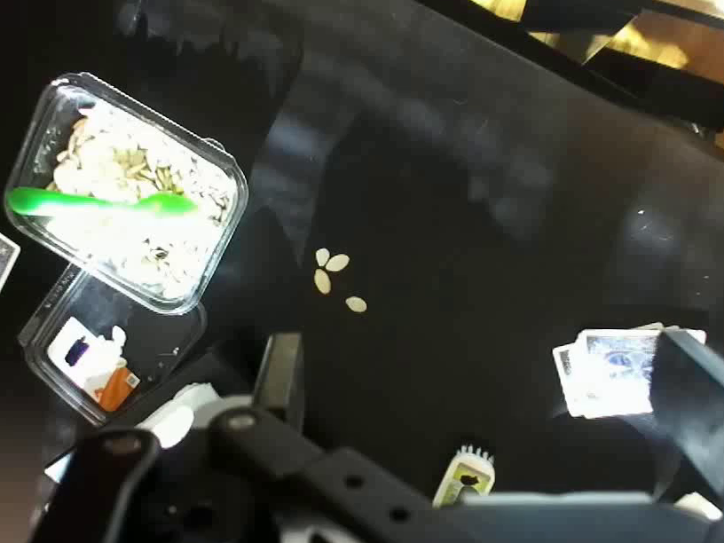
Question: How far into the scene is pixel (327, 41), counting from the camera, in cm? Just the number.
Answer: 53.4

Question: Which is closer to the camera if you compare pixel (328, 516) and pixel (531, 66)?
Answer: pixel (328, 516)

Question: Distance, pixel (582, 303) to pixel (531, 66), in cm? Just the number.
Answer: 19.4

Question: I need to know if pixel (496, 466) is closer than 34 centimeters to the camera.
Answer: nope

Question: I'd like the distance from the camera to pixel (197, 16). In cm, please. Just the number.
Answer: 55.1

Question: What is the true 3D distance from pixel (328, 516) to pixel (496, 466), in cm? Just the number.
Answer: 52.1

